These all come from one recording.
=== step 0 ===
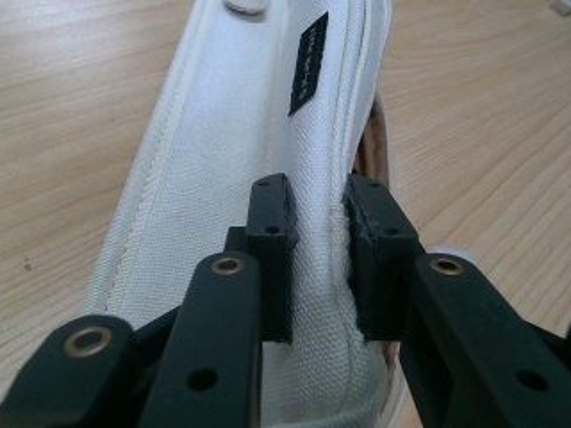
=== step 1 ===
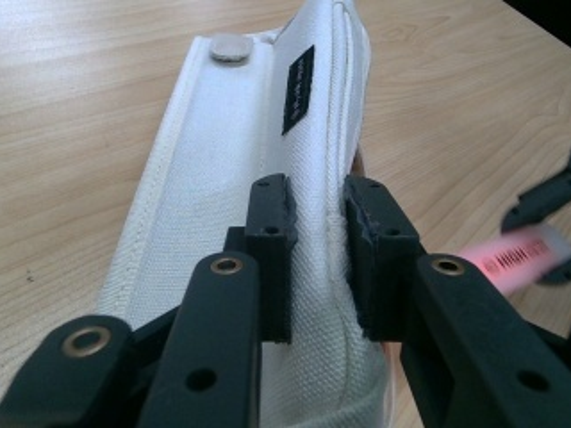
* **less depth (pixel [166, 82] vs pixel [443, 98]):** pixel [166, 82]
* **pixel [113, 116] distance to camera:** 21.7 cm
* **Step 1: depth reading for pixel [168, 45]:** 26.5 cm
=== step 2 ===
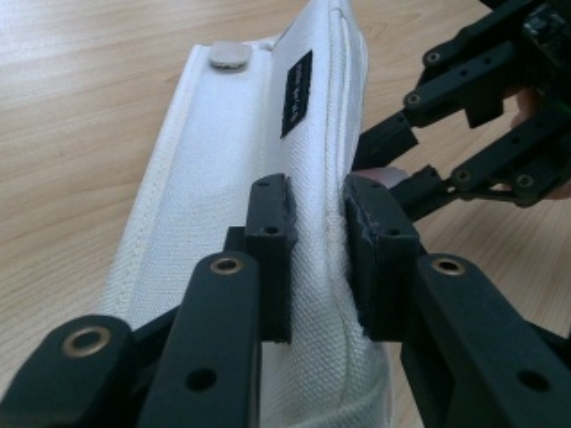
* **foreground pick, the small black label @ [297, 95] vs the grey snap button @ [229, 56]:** the small black label
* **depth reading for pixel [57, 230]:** 17.6 cm
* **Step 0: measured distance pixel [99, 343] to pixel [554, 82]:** 34.9 cm
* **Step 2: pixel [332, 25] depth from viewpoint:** 16.7 cm
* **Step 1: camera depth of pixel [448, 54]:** 37.3 cm
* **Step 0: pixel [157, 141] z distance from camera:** 18.5 cm
